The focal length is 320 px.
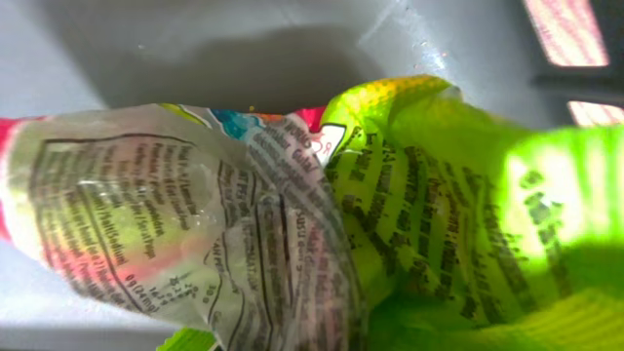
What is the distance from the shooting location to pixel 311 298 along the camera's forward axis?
6.8 cm

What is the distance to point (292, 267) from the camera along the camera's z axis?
0.240 ft

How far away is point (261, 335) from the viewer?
0.073 metres

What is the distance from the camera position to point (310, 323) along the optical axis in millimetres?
66
